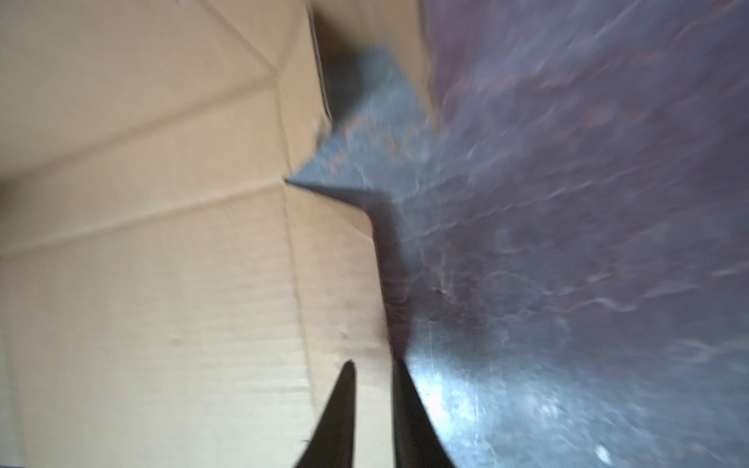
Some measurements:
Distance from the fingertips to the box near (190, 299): 12 centimetres.
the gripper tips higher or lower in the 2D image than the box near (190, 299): Lower.
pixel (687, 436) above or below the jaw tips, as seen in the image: Below.
